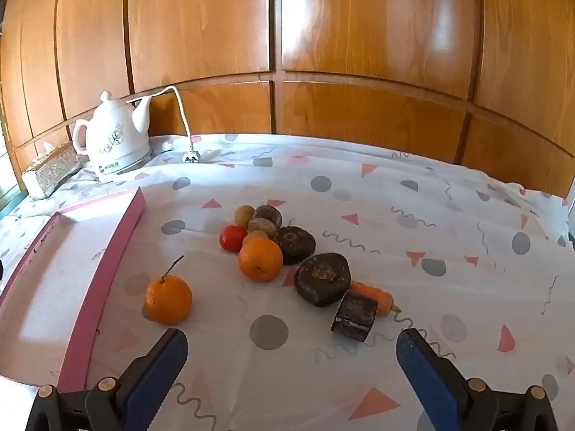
1. i wonder if the dark round fruit at (323, 276) is wider than 0.02m
Return a boolean.
True
2. Is the dark round fruit at (323, 276) farther from the camera than the white kettle, or is it the other way around? Tell me briefly.
The white kettle, it's more distant.
